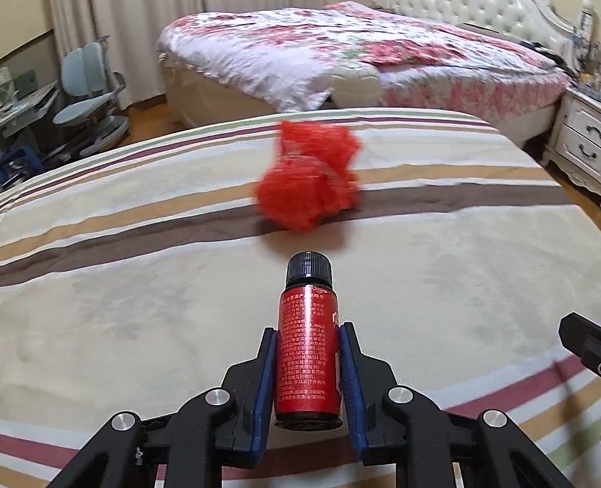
Operator: Give the depth of point [280, 266] relative to the camera.
A: 0.7 inches
B: 1.5 inches
C: 3.2 inches
D: 6.8 inches
Robot: D
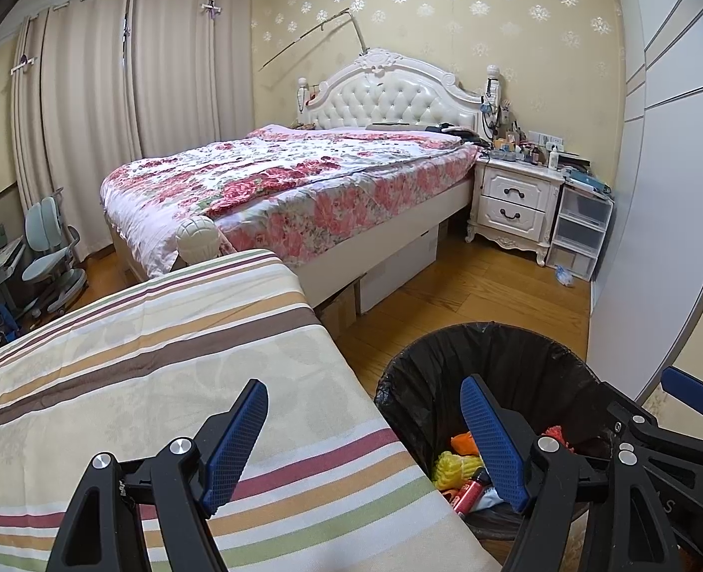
Operator: Give the depth of point [424, 44] relative to the camera.
A: 643.6 inches
B: 68.1 inches
C: 144.0 inches
D: 304.5 inches
Robot: B
